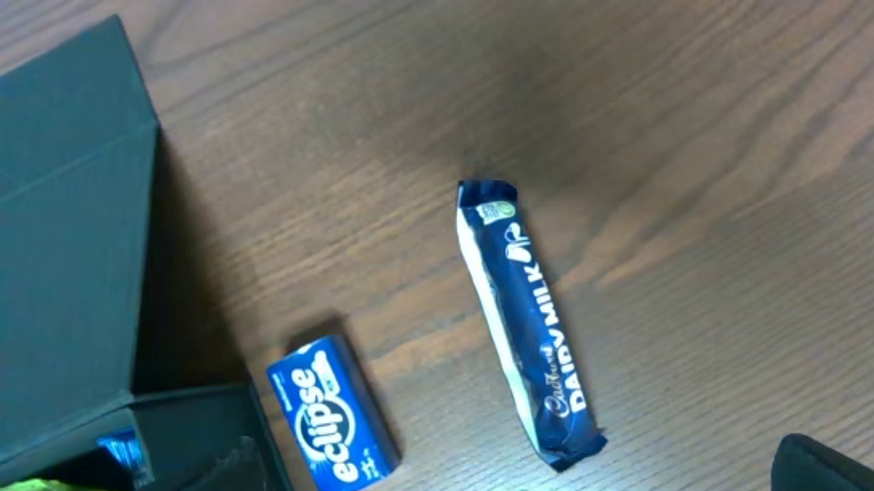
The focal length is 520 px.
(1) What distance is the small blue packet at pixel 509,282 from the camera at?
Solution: I'd say 25.2 centimeters.
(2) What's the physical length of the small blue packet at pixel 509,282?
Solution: My estimate is 14.5 centimeters.
